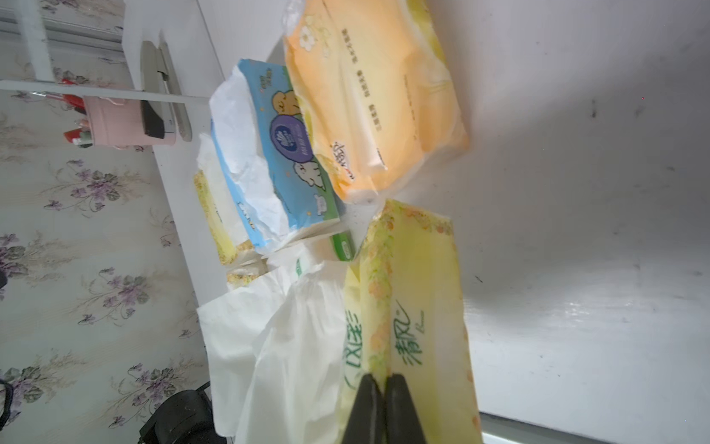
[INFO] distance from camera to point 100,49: 735 mm
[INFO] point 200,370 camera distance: 747 mm
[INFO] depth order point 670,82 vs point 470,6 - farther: point 470,6
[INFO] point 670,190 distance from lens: 109 mm
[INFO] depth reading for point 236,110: 231 mm
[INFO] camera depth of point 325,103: 196 mm
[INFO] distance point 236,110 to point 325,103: 80 mm
